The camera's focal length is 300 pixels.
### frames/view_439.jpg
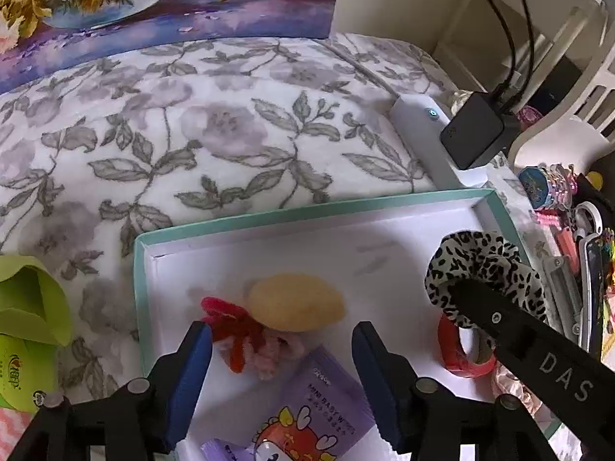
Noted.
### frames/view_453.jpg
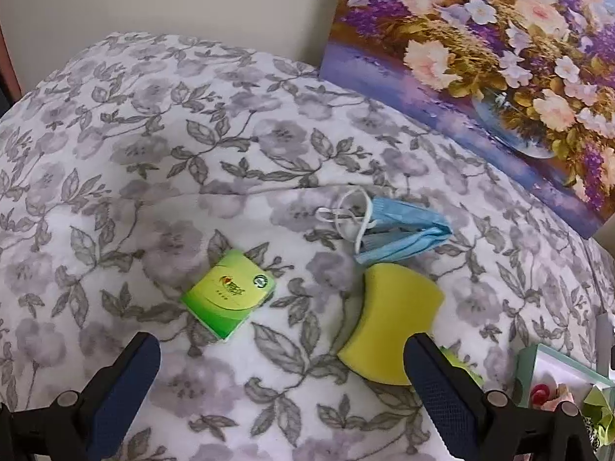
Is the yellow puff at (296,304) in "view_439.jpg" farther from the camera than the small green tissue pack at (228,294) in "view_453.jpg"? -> No.
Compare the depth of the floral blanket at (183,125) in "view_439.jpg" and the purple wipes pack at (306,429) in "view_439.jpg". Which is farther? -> The floral blanket.
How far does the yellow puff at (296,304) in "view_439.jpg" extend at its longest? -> Approx. 55 mm.
